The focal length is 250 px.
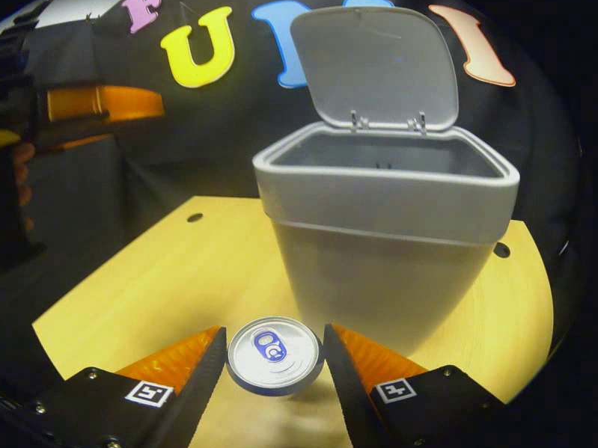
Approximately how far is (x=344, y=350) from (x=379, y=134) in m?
0.261

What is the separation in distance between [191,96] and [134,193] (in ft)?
1.751

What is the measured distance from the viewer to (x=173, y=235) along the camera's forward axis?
0.587m

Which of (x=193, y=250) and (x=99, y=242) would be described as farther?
(x=99, y=242)

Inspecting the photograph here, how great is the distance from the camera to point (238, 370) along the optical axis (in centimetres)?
11.6

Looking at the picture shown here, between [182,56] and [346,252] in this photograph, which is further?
[182,56]

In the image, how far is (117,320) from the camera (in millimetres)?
340

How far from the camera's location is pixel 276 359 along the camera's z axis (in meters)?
0.123

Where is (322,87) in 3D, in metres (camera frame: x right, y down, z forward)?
(0.034, -0.192, 0.253)

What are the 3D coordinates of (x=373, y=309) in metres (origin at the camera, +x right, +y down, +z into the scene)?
(0.069, 0.087, 0.199)

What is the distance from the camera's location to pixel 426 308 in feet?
0.584

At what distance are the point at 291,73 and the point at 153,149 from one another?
0.553 meters

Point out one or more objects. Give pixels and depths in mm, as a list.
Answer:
- pop can (275,354): 126 mm
- wooden desktop (154,283): 431 mm
- grey garbage bin (383,245): 148 mm

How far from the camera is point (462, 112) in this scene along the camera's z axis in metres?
0.380

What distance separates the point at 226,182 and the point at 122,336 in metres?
0.552

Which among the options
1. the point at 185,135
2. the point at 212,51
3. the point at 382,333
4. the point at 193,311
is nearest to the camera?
the point at 382,333

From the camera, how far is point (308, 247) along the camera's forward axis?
0.173 m

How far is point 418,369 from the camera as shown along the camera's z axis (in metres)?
0.085
